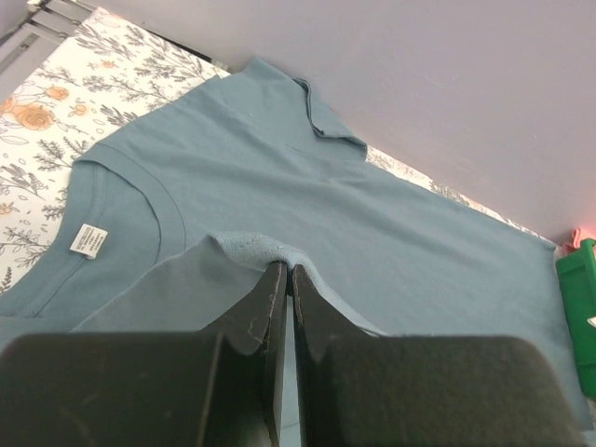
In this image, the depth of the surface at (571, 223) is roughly 24.1 in.
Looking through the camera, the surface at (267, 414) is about 2.4 in away.
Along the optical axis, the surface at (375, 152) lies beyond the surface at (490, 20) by 5.7 in.
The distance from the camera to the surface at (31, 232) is 11.7 in.
